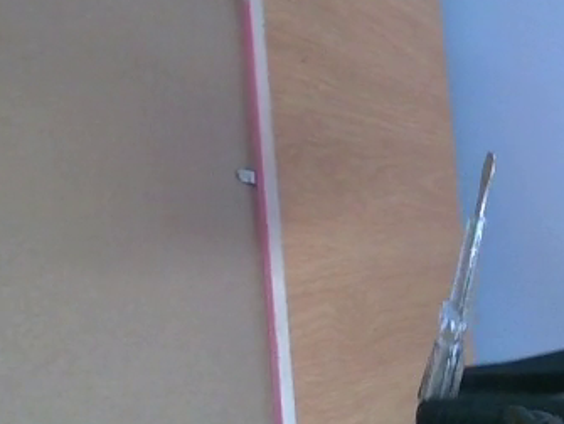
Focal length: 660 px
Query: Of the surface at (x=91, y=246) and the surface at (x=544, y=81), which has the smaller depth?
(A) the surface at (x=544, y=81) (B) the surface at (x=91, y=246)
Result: (B) the surface at (x=91, y=246)
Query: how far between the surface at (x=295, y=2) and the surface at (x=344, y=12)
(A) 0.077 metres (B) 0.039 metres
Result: (A) 0.077 metres
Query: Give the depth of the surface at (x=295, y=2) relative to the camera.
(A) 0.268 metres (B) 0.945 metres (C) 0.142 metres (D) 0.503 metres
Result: (D) 0.503 metres
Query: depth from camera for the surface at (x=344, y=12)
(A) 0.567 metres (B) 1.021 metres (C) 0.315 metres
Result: (A) 0.567 metres
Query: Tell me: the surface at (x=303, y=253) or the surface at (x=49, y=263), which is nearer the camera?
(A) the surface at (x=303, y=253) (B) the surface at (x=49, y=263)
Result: (B) the surface at (x=49, y=263)
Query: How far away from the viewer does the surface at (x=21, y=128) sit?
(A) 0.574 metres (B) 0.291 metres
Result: (B) 0.291 metres
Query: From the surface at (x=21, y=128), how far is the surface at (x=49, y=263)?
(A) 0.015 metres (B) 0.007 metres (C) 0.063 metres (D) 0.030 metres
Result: (C) 0.063 metres
